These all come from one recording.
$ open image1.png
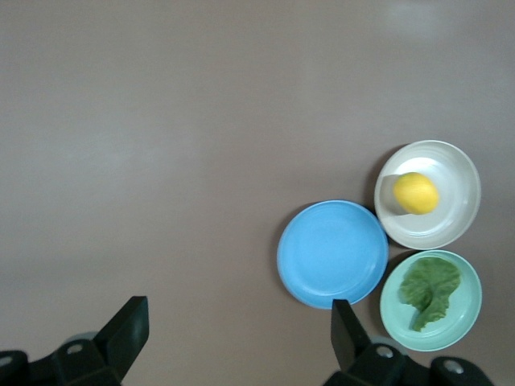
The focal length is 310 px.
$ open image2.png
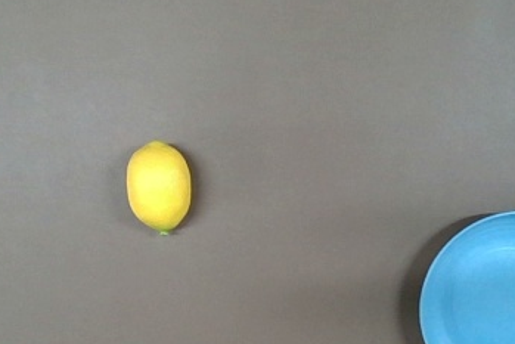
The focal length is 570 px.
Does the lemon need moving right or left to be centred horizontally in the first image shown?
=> left
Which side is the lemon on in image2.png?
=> left
